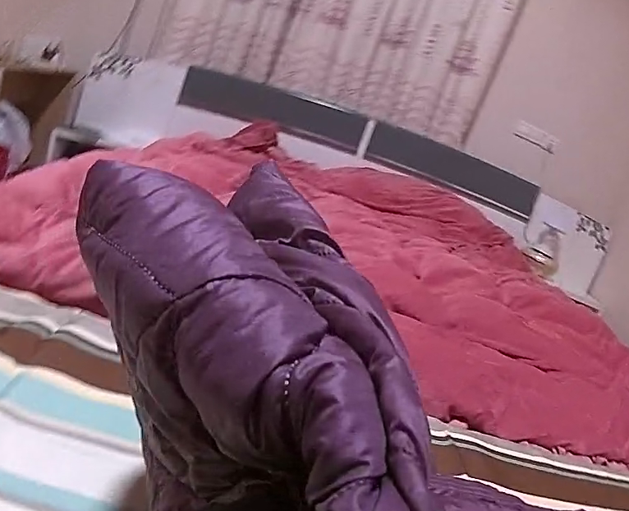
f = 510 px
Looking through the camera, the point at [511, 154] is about 8.2 ft away.
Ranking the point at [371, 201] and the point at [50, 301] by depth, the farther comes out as the point at [371, 201].
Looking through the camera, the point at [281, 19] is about 7.6 ft away.
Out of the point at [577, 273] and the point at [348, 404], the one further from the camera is the point at [577, 273].
